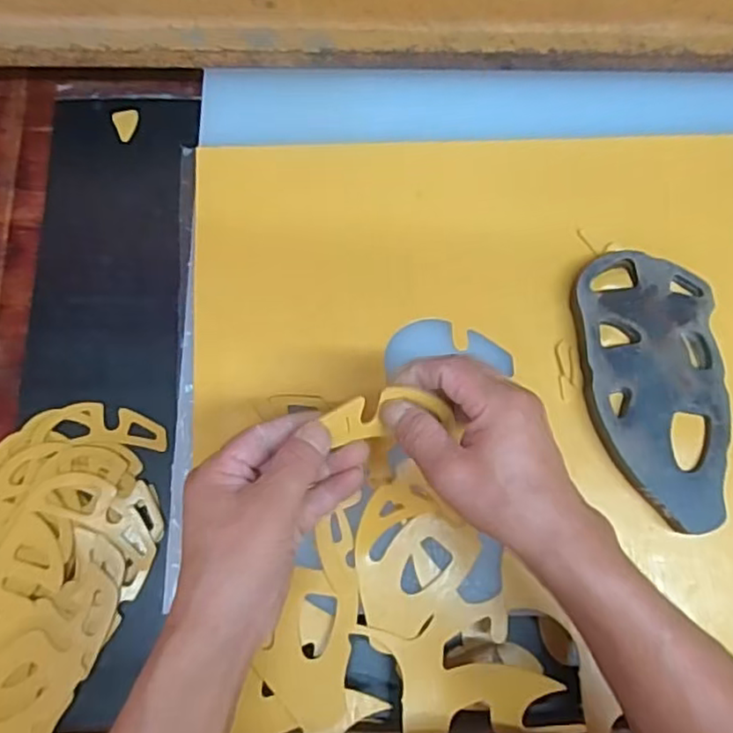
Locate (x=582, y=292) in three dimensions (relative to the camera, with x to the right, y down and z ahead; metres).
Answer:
(0.179, -0.062, 0.533)

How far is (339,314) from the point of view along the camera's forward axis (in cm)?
56.2

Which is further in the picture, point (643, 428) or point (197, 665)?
point (643, 428)

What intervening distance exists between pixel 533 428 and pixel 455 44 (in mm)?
362

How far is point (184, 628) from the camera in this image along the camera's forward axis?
1.097 ft

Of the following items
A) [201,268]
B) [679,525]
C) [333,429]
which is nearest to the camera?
[333,429]

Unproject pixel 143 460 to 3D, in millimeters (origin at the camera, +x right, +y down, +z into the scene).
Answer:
(-189, 79, 541)

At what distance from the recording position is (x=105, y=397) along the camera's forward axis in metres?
0.553

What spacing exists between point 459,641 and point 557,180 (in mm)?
403

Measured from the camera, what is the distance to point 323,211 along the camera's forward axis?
0.580 metres

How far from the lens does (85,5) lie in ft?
1.723

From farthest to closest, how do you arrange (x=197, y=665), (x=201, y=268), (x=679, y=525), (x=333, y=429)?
(x=201, y=268) > (x=679, y=525) > (x=333, y=429) > (x=197, y=665)

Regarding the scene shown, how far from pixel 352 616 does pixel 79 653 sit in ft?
0.704

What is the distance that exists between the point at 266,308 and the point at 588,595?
34.0 centimetres

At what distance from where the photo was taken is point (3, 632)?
19.33 inches

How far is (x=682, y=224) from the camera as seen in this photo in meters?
0.571

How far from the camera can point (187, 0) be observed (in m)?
0.522

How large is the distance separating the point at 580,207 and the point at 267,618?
43.3cm

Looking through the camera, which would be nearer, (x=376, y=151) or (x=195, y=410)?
(x=195, y=410)

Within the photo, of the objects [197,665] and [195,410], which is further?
[195,410]

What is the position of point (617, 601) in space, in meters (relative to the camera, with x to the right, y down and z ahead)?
(0.132, 0.124, 0.340)

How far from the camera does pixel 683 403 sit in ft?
1.705

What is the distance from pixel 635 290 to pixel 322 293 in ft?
0.869
